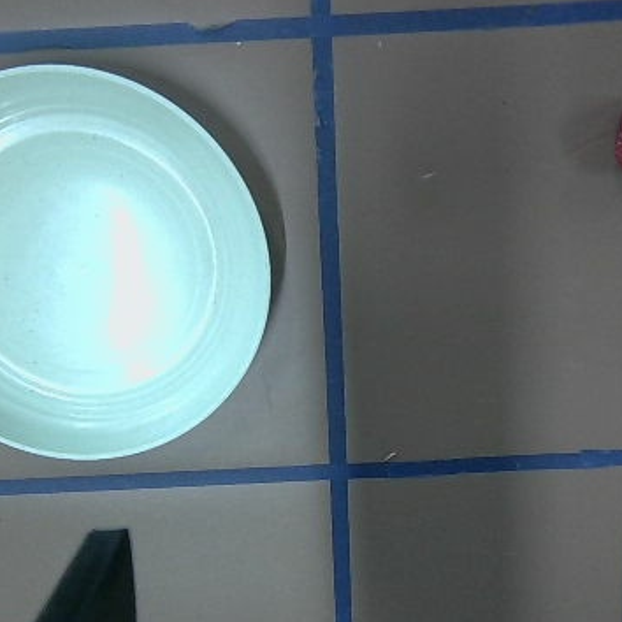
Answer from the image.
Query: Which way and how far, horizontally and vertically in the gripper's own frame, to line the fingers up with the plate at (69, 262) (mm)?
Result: left by 147 millimeters and up by 24 millimeters
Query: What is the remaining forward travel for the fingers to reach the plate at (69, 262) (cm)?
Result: around 27.3 centimeters
